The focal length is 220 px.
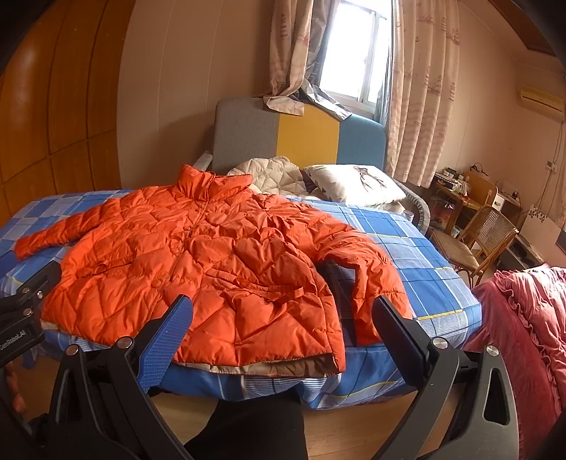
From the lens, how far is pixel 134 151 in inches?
52.82

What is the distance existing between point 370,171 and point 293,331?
41.72 inches

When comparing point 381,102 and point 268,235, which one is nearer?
point 268,235

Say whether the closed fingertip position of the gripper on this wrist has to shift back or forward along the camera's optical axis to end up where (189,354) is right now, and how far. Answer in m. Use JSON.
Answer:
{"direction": "forward", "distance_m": 0.074}

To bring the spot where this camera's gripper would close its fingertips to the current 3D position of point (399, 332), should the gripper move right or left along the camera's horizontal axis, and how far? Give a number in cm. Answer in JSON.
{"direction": "right", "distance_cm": 5.2}

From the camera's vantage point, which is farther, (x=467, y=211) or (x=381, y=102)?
(x=467, y=211)

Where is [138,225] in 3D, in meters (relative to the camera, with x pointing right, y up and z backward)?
(-0.308, 0.023, -0.389)

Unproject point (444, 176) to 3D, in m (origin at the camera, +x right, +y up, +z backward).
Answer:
(1.378, 0.509, -1.447)

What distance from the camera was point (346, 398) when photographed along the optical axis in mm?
293

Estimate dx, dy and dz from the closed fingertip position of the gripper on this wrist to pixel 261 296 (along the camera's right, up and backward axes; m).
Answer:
(-0.032, -0.050, -0.173)

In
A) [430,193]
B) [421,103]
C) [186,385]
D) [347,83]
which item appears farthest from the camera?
[430,193]

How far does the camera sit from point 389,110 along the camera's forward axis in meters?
1.176

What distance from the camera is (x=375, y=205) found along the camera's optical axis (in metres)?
1.015

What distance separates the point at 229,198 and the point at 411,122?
1.420 metres

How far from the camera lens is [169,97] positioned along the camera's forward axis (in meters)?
1.176

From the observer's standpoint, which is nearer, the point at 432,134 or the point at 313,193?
the point at 313,193

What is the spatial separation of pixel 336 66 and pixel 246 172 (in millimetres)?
1104

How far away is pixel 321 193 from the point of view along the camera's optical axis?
1.050m

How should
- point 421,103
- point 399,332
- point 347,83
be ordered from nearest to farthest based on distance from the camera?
point 399,332, point 421,103, point 347,83

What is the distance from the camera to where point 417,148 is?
1326 mm

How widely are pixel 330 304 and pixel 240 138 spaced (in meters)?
1.107

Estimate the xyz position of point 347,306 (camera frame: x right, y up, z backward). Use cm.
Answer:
(10.7, -11.8, -33.9)

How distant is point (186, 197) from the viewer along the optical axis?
1.863 feet

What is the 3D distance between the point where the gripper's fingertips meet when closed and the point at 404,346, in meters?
0.076

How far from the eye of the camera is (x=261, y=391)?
0.233 m

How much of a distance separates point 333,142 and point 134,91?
1532 mm

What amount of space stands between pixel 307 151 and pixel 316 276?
1042 millimetres
